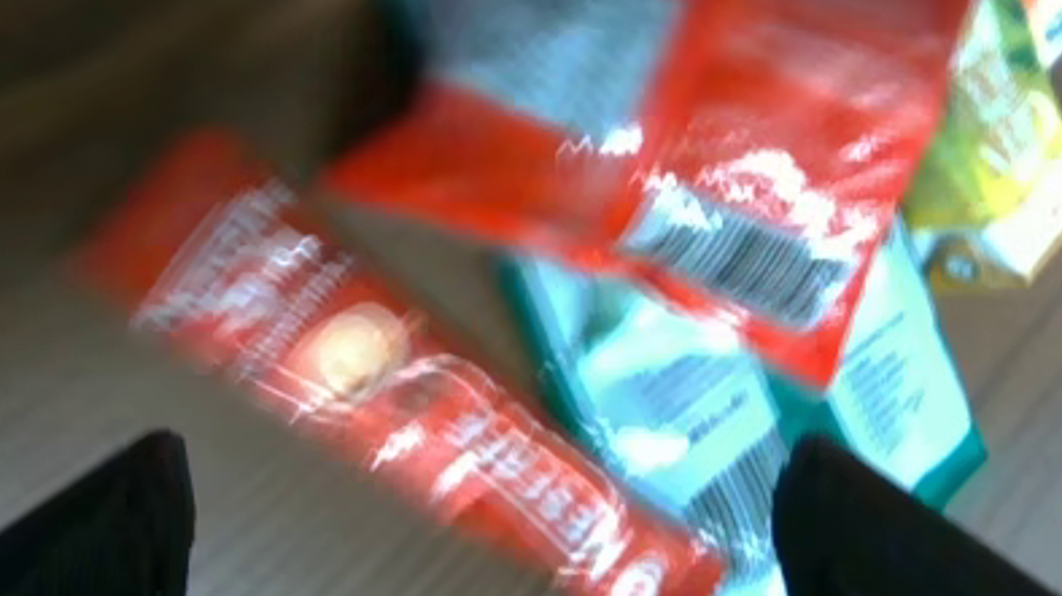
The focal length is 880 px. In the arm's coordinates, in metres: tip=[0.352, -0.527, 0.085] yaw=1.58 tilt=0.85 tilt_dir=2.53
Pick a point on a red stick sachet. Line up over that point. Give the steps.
Red stick sachet: at (392, 400)
Where the gripper would land: (225, 422)
Error right in the image ≈ 0.028 m
Error up in the image ≈ 0.005 m
Image right, in the arm's axes = (cos(yaw), sin(yaw)) = (cos(1.58), sin(1.58)) = (-0.009, 1.000)
Image up, in the arm's axes = (-sin(yaw), cos(yaw)) = (-1.000, -0.009)
Move = error right * image right + error up * image up = 0.028 * (-0.009, 1.000) + 0.005 * (-1.000, -0.009) = (-0.005, 0.028) m
Target = tip + move = (0.352, -0.527) + (-0.005, 0.028) = (0.347, -0.499) m
Distance to move = sqrt((-0.005)^2 + 0.028^2) = 0.028 m
Lined up before the move (within 0.02 m)? 0.028 >= 0.02, so no
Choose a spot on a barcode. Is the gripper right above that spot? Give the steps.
Barcode: at (737, 254)
Where the gripper would land: (225, 422)
Error right in the image ≈ 0.075 m
Error up in the image ≈ 0.032 m
Image right, in the arm's axes = (cos(yaw), sin(yaw)) = (cos(1.58), sin(1.58)) = (-0.009, 1.000)
Image up, in the arm's axes = (-sin(yaw), cos(yaw)) = (-1.000, -0.009)
Move = error right * image right + error up * image up = 0.075 * (-0.009, 1.000) + 0.032 * (-1.000, -0.009) = (-0.033, 0.075) m
Target = tip + move = (0.352, -0.527) + (-0.033, 0.075) = (0.319, -0.452) m
Distance to move = sqrt((-0.033)^2 + 0.075^2) = 0.082 m
Lined up (within 0.02 m)? 0.082 >= 0.02, so no
